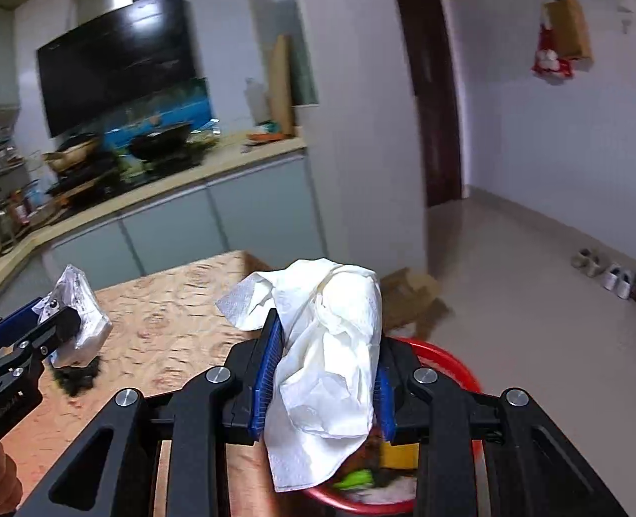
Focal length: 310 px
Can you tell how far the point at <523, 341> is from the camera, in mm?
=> The depth is 993 mm.
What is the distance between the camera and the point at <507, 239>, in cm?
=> Depth: 159.2 cm.
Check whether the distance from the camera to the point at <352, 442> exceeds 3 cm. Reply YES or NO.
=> YES
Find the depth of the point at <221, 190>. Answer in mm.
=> 1055 mm or so.
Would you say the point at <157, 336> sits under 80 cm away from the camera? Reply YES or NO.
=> YES
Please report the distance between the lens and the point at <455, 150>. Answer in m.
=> It's 2.026 m away.
